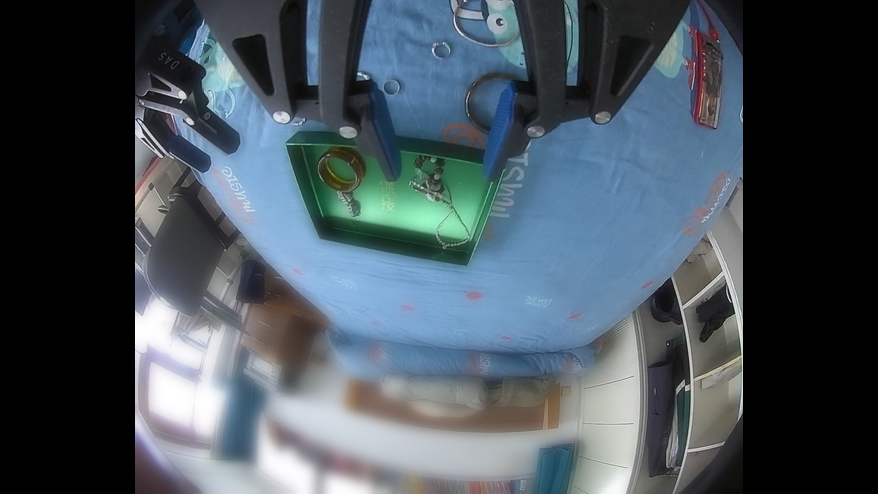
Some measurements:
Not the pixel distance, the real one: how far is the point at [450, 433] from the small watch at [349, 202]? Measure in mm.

1667

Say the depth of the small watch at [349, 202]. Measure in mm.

367

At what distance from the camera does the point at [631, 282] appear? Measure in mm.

486

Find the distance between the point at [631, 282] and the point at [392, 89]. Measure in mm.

707

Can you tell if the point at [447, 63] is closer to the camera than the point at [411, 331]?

yep

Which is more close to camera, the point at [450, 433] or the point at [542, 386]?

point at [542, 386]

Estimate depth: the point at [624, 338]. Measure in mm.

980

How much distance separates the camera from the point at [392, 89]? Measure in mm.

227

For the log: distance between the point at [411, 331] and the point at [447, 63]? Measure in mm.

967

